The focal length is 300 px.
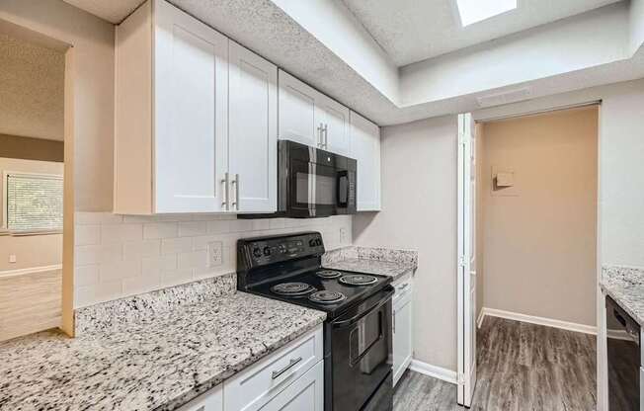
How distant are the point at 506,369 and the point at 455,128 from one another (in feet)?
6.91

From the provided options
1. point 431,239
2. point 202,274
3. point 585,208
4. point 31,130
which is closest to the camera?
point 202,274

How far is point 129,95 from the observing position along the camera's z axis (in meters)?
1.19

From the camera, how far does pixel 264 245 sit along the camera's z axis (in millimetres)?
1836

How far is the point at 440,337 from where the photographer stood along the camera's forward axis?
2.46 m

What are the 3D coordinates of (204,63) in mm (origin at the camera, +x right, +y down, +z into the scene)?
(-493, -597, 1249)

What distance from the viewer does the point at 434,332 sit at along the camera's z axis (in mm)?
2488

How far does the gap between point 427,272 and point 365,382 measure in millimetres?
1175

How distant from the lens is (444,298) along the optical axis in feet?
8.03

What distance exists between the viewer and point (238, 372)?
98cm

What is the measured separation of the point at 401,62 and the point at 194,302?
209cm

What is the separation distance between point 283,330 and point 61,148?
644 cm

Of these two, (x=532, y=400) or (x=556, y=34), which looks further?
(x=532, y=400)

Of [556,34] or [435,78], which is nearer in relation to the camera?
[556,34]

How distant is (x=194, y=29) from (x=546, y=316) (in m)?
4.42

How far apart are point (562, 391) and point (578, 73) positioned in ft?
7.41

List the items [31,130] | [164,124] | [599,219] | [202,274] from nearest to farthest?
[164,124]
[202,274]
[599,219]
[31,130]

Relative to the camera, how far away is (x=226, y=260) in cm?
171

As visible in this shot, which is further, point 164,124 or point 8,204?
point 8,204

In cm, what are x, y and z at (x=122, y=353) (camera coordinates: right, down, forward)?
(-67, 50, 100)

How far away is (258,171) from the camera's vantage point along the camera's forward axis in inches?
58.6

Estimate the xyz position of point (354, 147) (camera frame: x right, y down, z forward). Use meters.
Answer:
(0.25, -0.46, 2.35)

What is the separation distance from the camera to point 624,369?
1.47 meters
